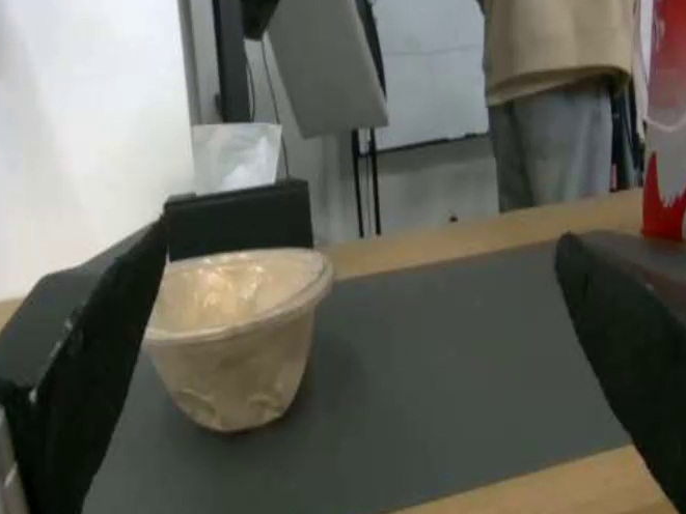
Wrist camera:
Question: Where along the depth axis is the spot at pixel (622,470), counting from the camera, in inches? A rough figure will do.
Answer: 11 inches.

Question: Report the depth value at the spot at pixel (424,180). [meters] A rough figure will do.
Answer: 3.19 meters.

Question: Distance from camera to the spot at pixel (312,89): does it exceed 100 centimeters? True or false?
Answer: True.

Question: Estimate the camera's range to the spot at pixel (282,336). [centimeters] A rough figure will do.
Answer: 30 centimeters.

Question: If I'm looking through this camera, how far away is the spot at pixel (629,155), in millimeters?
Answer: 1304 millimeters.

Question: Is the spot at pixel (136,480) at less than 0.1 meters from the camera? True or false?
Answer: False.

